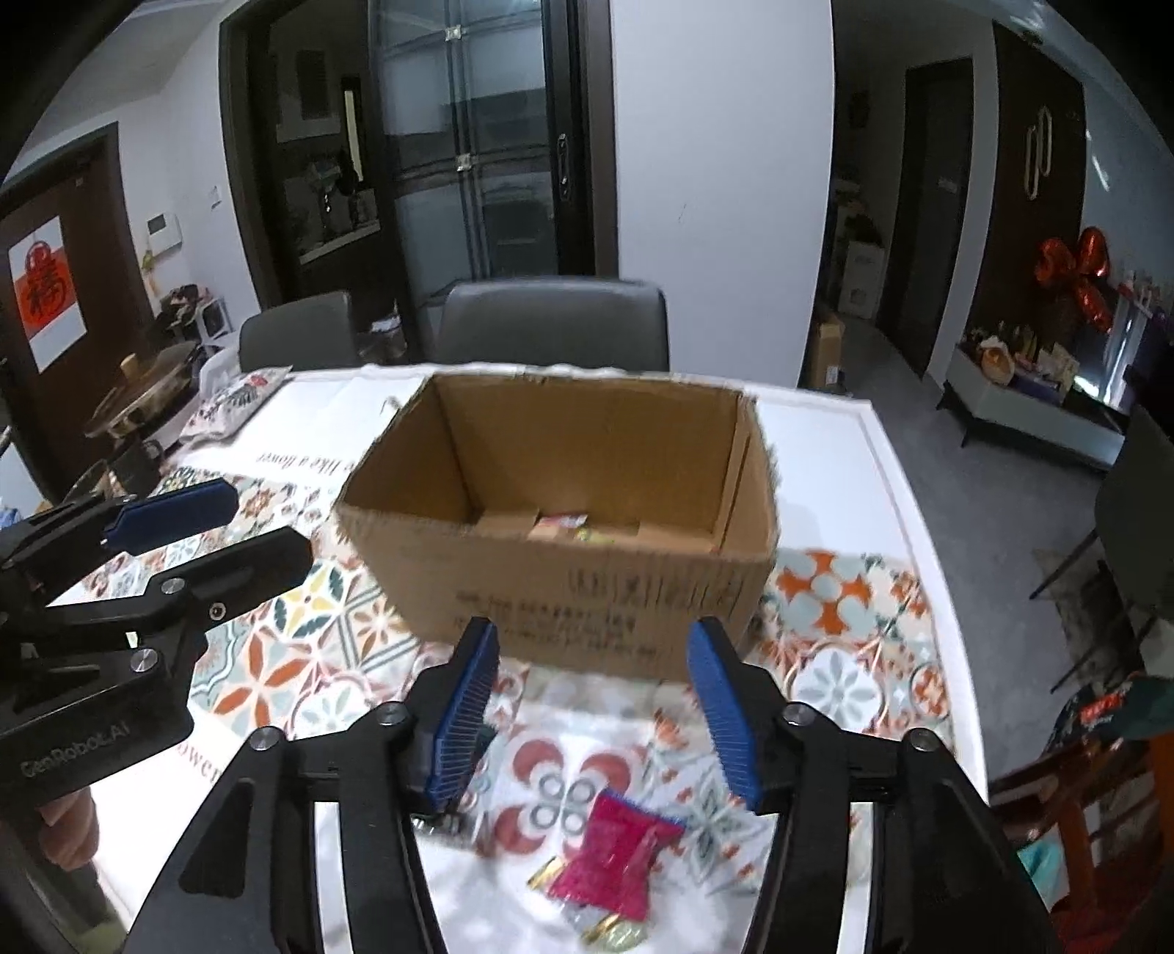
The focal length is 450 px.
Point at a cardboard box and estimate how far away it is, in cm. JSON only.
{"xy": [666, 472], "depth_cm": 34.6}
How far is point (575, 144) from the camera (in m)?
1.02
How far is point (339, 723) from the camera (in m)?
0.28
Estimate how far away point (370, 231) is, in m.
2.02
